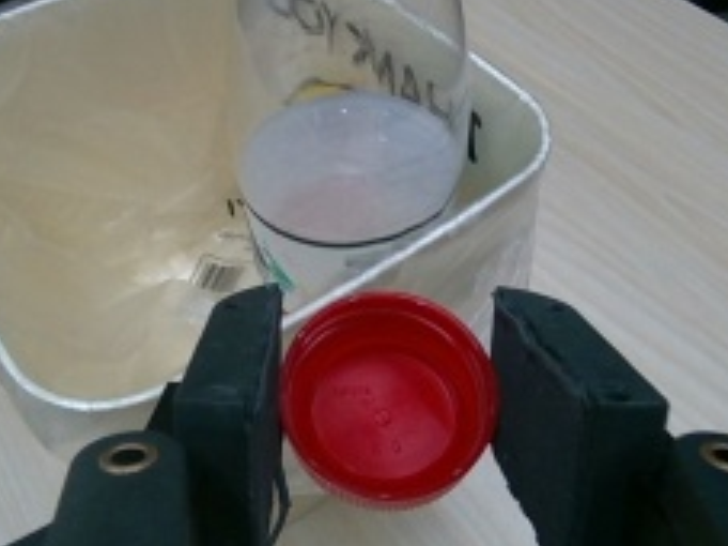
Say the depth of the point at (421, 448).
approximately 0.093 meters
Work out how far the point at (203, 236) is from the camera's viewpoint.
approximately 0.340 meters
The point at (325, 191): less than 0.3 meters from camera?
yes
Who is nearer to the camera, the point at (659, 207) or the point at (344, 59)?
the point at (344, 59)
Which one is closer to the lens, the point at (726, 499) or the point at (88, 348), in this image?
the point at (726, 499)
